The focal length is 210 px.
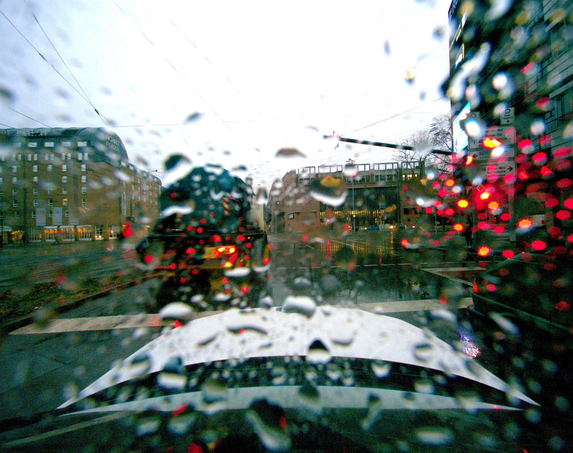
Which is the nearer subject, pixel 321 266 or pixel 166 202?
pixel 166 202

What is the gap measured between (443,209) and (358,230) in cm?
2888

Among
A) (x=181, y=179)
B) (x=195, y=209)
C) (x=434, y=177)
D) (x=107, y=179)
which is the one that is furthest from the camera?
(x=107, y=179)

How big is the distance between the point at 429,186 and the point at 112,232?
227ft

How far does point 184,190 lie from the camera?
6103mm

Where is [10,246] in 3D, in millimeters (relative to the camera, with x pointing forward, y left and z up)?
(3630, 4749, -357)

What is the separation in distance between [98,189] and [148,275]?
6490 centimetres

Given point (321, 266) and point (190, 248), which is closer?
point (190, 248)

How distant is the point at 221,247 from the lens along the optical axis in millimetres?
5511

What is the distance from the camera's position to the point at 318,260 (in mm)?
9820

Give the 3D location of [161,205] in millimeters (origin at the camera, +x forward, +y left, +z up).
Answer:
(6085, 3677, 541)

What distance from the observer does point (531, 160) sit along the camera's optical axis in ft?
36.2

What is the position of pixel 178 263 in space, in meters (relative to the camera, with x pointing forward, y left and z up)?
(5.56, 2.90, -0.97)

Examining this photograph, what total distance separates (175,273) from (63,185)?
7128 cm

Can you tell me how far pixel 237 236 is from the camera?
6234mm

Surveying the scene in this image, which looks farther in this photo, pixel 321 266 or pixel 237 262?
pixel 321 266

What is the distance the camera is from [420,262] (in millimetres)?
8711

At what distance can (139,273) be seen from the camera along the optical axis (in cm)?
527

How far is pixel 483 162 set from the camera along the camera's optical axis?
12.0 metres

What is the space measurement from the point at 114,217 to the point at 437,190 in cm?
6757

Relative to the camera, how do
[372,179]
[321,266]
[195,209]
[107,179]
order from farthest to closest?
[372,179]
[107,179]
[321,266]
[195,209]

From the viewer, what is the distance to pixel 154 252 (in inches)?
216

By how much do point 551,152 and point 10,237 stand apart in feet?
63.0
